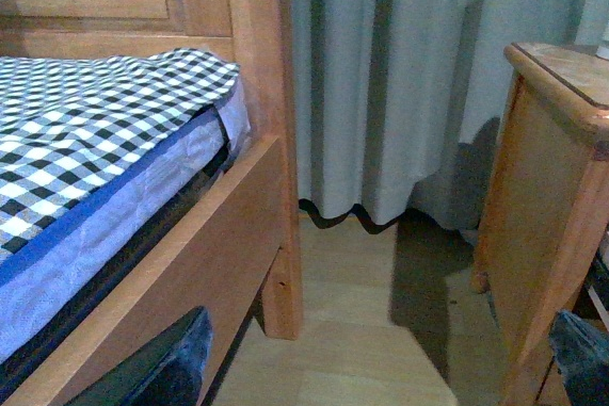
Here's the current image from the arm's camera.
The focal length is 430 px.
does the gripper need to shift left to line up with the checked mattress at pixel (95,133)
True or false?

true

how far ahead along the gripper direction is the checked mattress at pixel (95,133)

approx. 0.214 meters

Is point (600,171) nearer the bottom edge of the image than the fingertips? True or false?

false

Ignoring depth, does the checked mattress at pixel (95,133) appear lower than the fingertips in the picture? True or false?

false

